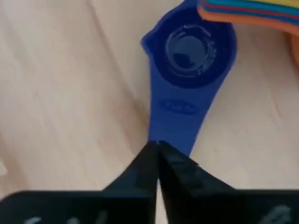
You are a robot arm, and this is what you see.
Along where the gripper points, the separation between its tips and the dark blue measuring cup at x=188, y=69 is 3.8 cm.
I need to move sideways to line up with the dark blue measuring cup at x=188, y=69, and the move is 2.1 cm right.
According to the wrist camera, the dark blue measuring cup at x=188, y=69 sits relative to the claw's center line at 3.6 cm up.
